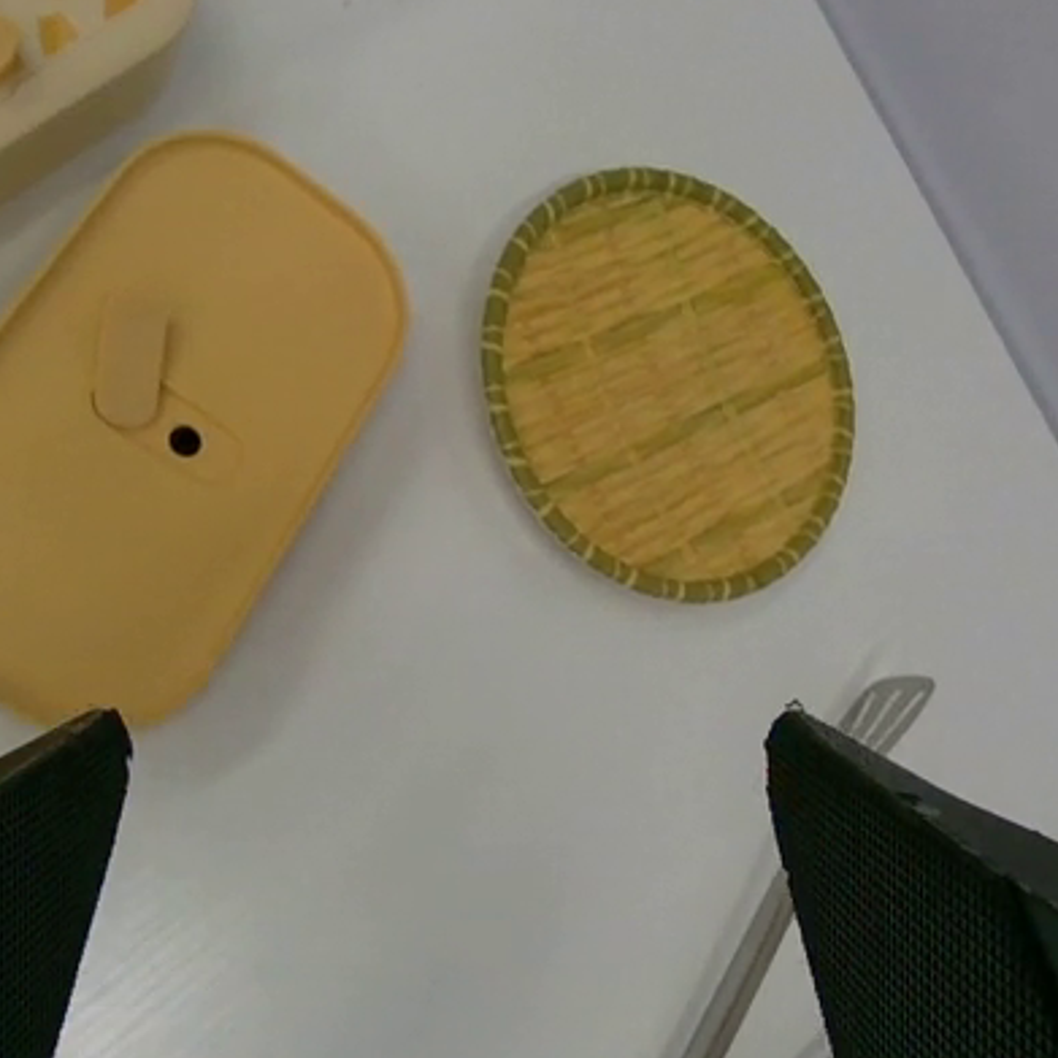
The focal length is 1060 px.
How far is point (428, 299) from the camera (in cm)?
40.6
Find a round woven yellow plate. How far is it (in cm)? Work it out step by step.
Location: (664, 358)
Edges: (614, 172), (721, 600)
Size in the image = sqrt((721 - 614)^2 + (600 - 172)^2) = 441 px
Actual size ≈ 17.7 cm
Depth = focal length * actual size / size in the image = 1060 * 17.7 / 441 = 42.5 cm
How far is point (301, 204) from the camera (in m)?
0.338
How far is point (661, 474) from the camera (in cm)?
43.0
